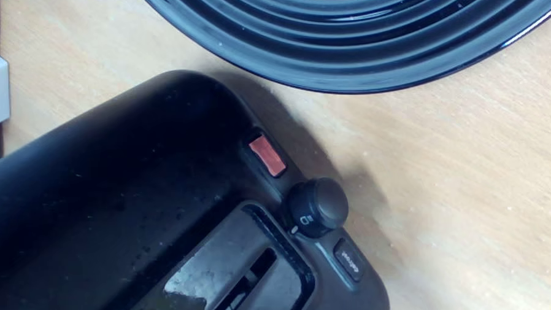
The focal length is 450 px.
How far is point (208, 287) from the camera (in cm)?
22.5
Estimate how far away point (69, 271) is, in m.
0.184
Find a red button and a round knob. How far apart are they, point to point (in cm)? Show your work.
Red button: pixel (262, 147), depth ~ 28.1 cm
Round knob: pixel (316, 196), depth ~ 27.4 cm
Offset across the image ~ 4.6 cm
Depth offset = 28.1 - 27.4 = 0.7 cm
Total distance = sqrt(offset across the image**2 + depth offset**2) = sqrt(4.6**2 + 0.7**2) = 4.7 cm
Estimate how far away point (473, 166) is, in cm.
28.7
